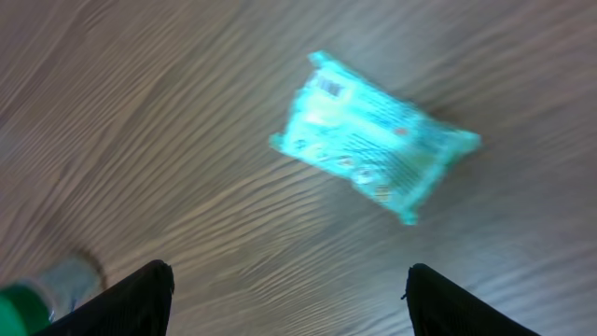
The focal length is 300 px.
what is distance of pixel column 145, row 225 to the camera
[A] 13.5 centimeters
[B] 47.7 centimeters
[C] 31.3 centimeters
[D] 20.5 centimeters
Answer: [C] 31.3 centimeters
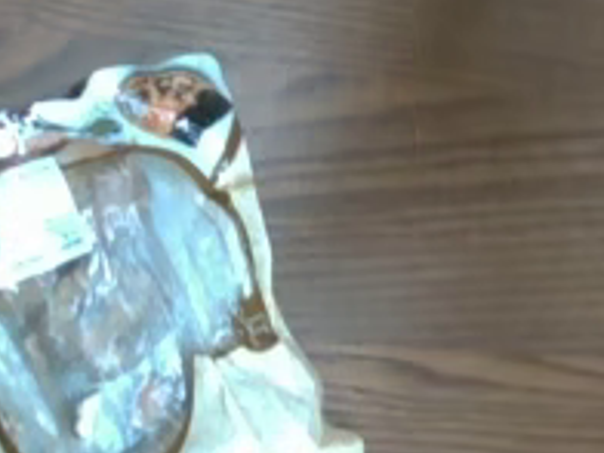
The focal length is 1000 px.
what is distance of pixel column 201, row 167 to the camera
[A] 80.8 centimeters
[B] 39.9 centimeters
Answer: [B] 39.9 centimeters
